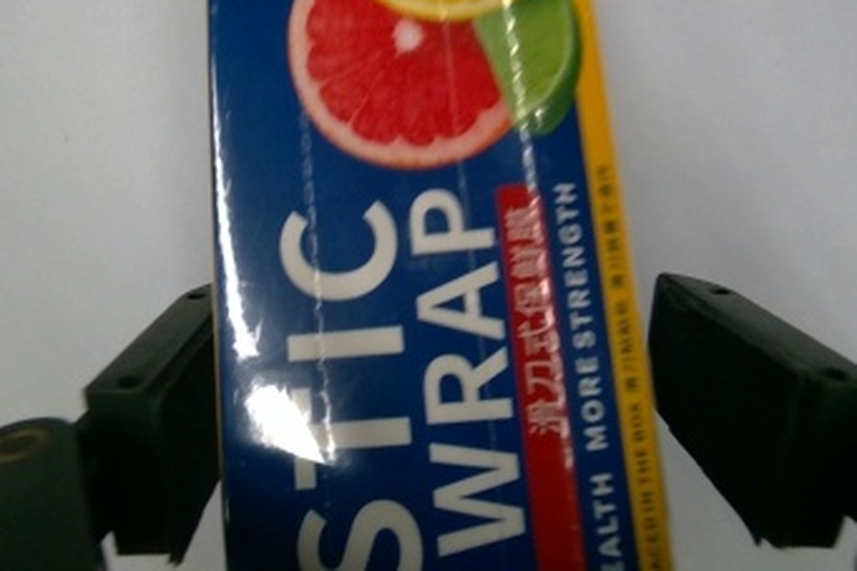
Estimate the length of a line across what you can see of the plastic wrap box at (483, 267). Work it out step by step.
Physical size ≈ 5.1 cm
Edge pixels: (216, 273), (628, 265)
Size in the image = √((628 - 216)² + (273 - 265)²) = 412 px
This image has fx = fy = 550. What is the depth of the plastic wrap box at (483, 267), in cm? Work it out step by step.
Distance from the camera = focal length × physical size / size in the image = 550 × 5.1 / 412 = 6.8 cm
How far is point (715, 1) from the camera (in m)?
0.131
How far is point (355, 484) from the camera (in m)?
0.066
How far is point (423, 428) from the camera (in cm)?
6.6
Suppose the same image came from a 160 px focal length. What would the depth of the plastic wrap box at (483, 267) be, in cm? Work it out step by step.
Distance from the camera = focal length × physical size / size in the image = 160 × 5.1 / 412 = 2.0 cm
